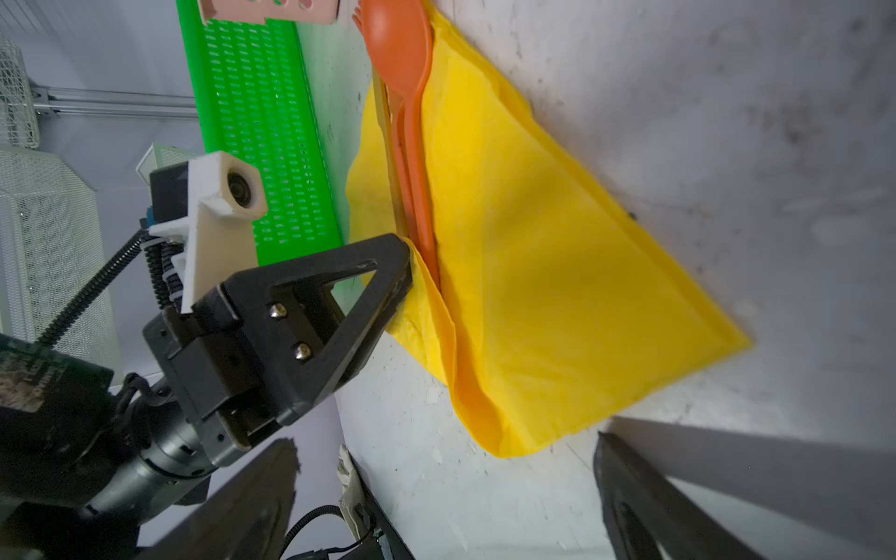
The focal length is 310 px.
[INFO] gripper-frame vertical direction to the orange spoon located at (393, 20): up
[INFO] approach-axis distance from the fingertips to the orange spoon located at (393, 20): 9.9 cm
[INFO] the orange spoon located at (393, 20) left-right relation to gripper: left
